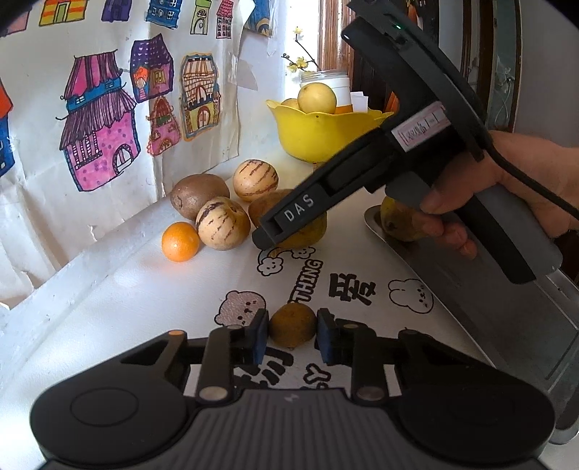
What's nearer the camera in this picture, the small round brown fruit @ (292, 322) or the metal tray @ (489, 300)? small round brown fruit
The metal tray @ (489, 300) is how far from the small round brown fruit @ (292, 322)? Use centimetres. 17.9
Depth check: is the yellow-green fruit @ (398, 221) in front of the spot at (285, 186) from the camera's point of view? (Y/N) Y
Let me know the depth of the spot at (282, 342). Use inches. 5.6
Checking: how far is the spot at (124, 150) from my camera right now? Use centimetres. 18.6
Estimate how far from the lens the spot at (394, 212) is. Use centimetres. 22.9
